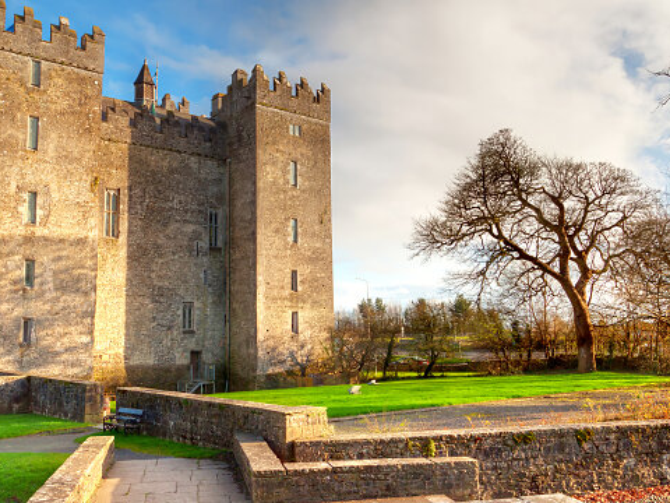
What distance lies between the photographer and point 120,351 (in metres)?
25.2

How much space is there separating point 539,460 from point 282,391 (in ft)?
47.5

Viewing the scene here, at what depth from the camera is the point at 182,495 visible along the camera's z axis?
810cm

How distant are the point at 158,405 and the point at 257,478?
6.25 meters

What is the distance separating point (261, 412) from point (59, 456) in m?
3.53

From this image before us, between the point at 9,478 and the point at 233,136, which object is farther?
the point at 233,136

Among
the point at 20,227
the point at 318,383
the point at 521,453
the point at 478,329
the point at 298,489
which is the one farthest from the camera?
the point at 478,329

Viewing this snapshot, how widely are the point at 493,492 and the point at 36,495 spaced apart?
626 centimetres

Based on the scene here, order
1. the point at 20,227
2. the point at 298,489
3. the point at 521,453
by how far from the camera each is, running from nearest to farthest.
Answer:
the point at 298,489 < the point at 521,453 < the point at 20,227

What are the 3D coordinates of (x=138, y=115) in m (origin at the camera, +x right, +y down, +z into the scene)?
(-8.76, -6.08, 26.93)

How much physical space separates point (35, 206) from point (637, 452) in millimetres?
20937

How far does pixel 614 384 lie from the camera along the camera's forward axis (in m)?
20.6

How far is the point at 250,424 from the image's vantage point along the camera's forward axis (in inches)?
402

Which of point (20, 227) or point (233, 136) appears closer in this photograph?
point (20, 227)

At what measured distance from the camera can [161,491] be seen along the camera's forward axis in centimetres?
827

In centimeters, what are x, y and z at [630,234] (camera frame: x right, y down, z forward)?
(1227, -73, 2556)

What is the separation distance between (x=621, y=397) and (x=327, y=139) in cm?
1844

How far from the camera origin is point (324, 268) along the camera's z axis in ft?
95.6

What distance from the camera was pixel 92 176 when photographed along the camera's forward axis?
23800 mm

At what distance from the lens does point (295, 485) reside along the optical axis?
7717mm

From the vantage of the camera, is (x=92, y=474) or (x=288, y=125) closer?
(x=92, y=474)

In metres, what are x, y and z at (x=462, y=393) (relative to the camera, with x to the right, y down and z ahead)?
(4.02, 4.47, 19.25)

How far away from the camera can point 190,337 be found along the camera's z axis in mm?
27278
